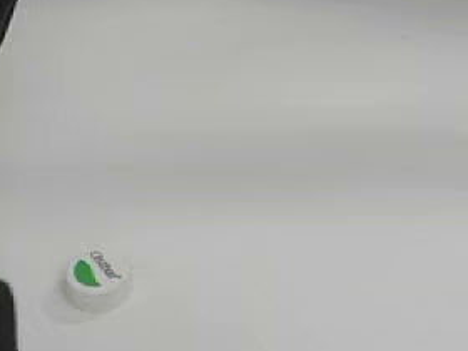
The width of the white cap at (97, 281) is 3.3 centimeters.
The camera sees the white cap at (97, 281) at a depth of 41.0 centimeters.
